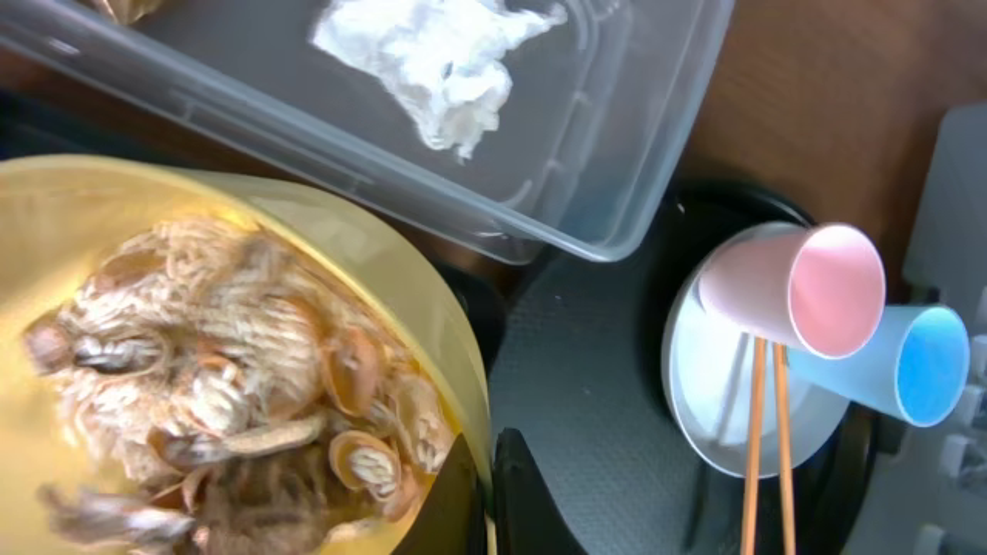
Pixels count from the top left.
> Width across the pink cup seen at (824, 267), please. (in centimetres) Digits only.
7.1
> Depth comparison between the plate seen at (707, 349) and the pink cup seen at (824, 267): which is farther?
plate
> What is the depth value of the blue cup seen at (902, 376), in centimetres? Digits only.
33.2
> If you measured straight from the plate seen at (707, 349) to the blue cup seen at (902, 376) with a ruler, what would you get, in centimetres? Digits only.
12.4
